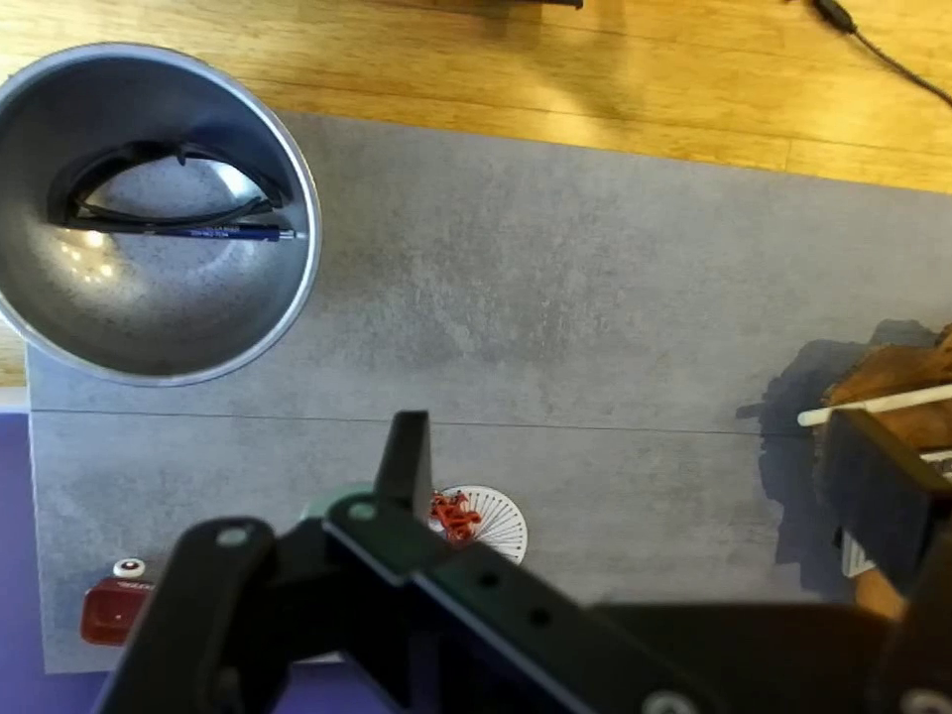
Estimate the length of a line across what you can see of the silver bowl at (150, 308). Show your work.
Physical span: about 19.6 cm
Edges: (139, 46), (139, 384)
Apparent span = 384 - 46 = 338 px
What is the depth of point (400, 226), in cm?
53.1
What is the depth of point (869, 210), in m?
0.601
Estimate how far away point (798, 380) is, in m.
0.637
